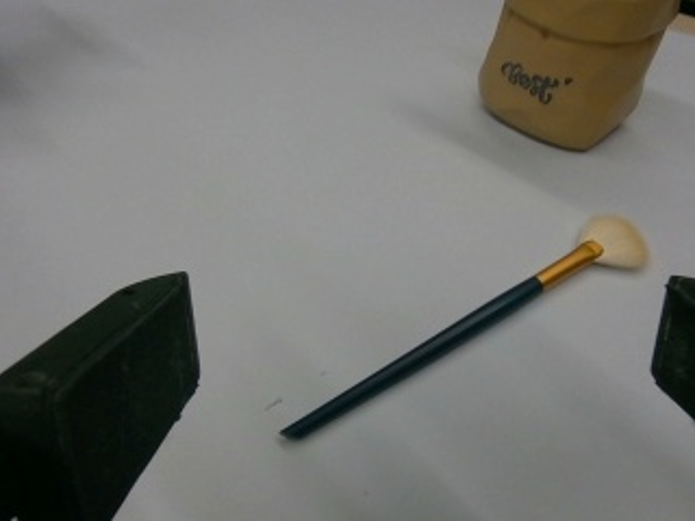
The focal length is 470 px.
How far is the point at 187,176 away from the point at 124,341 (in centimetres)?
19.5

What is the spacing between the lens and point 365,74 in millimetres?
311

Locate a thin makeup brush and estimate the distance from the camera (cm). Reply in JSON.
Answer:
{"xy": [450, 337], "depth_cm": 16.7}

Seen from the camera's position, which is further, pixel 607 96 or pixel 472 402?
pixel 607 96

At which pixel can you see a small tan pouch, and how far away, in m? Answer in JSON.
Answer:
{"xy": [572, 68], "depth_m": 0.209}

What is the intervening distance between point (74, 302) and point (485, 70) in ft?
0.757

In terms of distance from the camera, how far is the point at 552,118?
230 mm

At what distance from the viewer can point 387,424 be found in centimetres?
15.3

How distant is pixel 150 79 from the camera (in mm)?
321

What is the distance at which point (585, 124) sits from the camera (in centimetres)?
22.6

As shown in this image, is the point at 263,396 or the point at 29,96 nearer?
the point at 263,396

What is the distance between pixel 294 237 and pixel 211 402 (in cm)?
8.0

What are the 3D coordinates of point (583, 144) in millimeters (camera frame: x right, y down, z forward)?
(122, -60, 234)

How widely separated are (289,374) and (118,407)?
0.339ft

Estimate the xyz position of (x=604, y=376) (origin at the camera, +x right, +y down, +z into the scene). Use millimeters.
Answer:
(89, 40, 157)

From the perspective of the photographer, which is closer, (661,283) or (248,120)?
(661,283)

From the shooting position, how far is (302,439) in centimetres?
15.2

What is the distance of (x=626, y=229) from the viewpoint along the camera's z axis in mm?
191

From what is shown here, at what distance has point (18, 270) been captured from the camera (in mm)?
212
